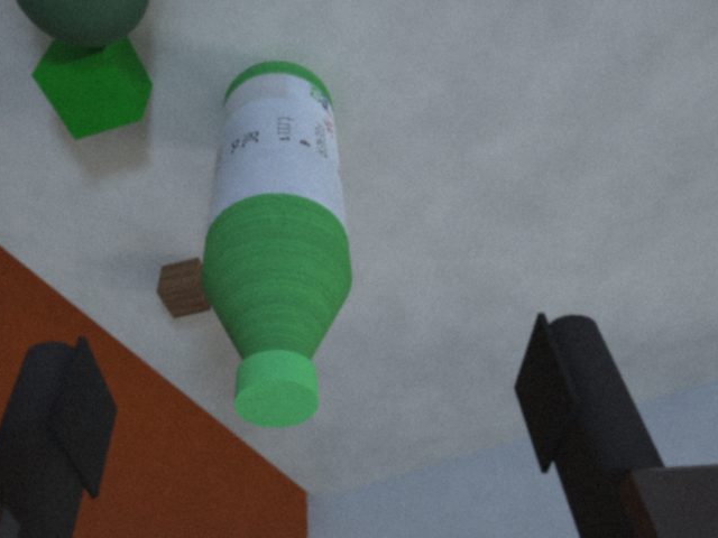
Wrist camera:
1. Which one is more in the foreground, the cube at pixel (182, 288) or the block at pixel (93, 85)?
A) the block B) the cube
A) the block
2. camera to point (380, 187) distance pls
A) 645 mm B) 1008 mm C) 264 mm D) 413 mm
D) 413 mm
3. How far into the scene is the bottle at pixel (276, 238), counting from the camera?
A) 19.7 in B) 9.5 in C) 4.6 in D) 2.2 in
B) 9.5 in
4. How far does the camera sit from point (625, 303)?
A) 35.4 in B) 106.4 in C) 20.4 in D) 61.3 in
C) 20.4 in
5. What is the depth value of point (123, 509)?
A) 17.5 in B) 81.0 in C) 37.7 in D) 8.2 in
B) 81.0 in
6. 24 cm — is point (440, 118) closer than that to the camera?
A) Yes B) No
B) No
